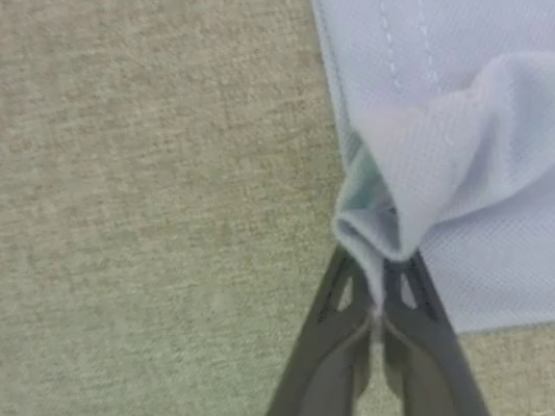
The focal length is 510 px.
- Give me the range from the camera to the surface at (373, 311).
a: 0.052 m b: 0.083 m c: 0.132 m
- b
- Need depth of the surface at (431, 248) from the camera.
a: 0.047 m b: 0.100 m c: 0.213 m d: 0.454 m
- b
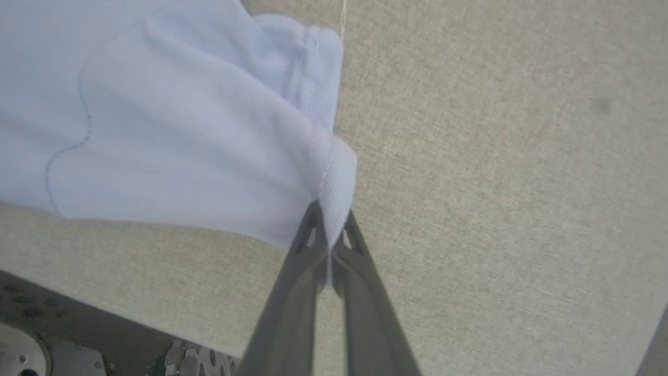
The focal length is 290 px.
- Give me the range from the camera to the surface at (41, 196).
a: 0.119 m b: 0.235 m
- a
- Need depth of the surface at (256, 9) from the camera.
a: 0.072 m b: 0.130 m
- b
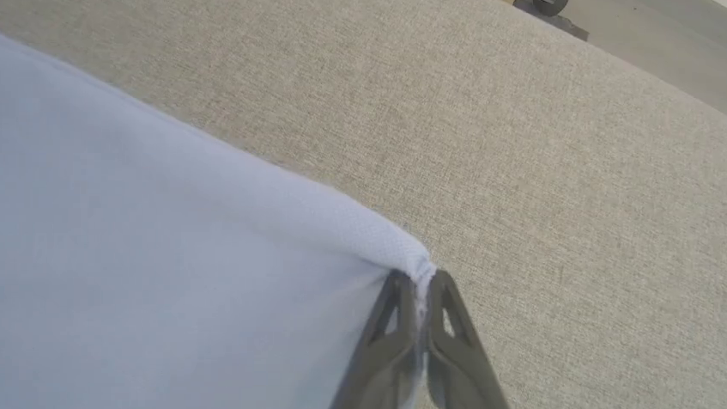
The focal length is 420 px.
- Give me the range from the camera to the surface at (169, 369).
a: 0.154 m b: 0.097 m
- a
- Need depth of the surface at (130, 63) from the camera.
a: 0.419 m b: 0.210 m
- b
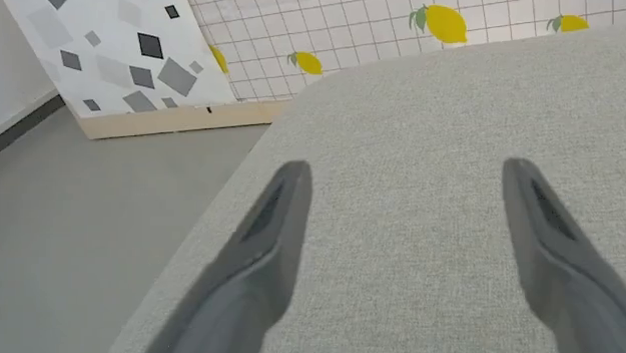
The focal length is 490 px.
- Give me the range from the camera to the surface at (11, 127).
a: 1.014 m b: 1.753 m c: 0.587 m
- b
- Need depth of the surface at (425, 311) from the camera.
a: 0.093 m b: 0.256 m c: 0.056 m d: 0.154 m
- b
